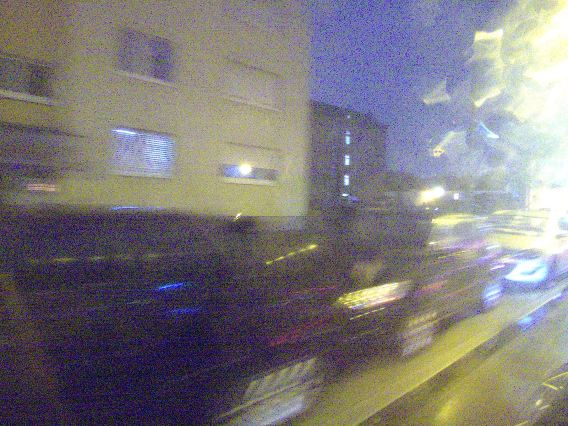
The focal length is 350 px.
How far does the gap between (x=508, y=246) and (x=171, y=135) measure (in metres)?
9.35

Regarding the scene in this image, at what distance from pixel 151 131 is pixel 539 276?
10.3m

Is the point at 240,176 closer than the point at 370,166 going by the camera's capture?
Yes

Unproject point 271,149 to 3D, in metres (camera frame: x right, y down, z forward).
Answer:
(-0.51, -2.35, 13.45)

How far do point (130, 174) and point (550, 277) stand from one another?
34.0 feet

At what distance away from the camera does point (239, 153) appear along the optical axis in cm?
1260

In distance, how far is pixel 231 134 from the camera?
12201 millimetres

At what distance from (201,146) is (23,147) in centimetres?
488

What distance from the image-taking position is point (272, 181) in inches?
535

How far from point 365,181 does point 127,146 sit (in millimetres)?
65746

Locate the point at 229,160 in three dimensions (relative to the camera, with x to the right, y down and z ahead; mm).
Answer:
(-1936, -1783, 12333)

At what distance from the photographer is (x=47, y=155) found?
30.0 ft

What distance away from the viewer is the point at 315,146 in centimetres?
6378

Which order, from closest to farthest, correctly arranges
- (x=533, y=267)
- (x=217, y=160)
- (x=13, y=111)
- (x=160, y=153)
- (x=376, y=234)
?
(x=376, y=234) → (x=533, y=267) → (x=13, y=111) → (x=160, y=153) → (x=217, y=160)

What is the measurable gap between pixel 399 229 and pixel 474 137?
50.1 ft

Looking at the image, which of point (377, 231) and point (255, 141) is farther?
point (255, 141)

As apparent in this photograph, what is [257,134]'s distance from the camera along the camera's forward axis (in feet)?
42.2

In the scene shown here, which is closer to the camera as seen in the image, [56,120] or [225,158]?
[56,120]

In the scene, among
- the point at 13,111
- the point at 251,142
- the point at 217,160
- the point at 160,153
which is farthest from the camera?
the point at 251,142

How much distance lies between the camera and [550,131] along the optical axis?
240 ft

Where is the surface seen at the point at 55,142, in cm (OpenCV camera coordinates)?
(-533, -158, 799)

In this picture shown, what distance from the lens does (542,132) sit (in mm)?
74024

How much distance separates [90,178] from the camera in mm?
9508
